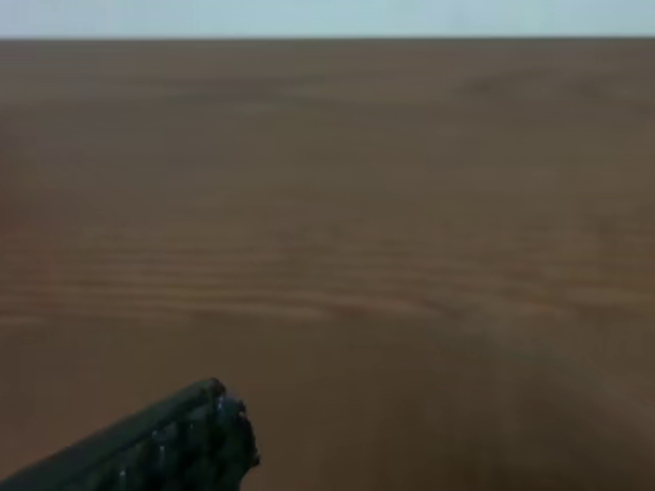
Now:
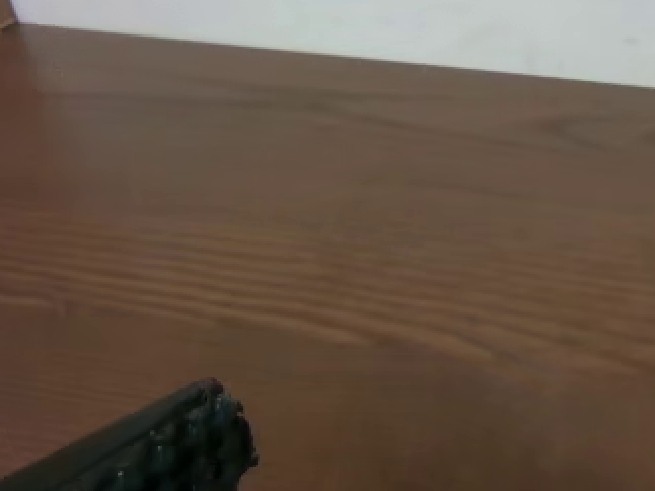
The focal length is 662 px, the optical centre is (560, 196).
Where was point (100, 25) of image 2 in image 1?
[17, 31]
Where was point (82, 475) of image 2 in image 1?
on the gripper
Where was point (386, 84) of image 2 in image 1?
[317, 62]
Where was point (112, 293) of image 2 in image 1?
[90, 302]
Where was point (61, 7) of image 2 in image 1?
out of view
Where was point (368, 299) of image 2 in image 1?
[327, 277]
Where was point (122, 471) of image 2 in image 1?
on the gripper
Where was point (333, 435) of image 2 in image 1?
[312, 401]
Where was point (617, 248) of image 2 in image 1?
[549, 201]
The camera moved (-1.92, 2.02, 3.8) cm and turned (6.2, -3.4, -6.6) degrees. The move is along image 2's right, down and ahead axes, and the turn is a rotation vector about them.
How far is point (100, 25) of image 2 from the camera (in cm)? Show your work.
Match in image 1: (17, 31)
Lens distortion: too large to triangulate
Depth by eye ≈ 60.7 cm
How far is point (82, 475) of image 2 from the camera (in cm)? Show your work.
Match in image 1: it moves with the camera, so can't triangulate
Depth by eye ≈ 6.7 cm
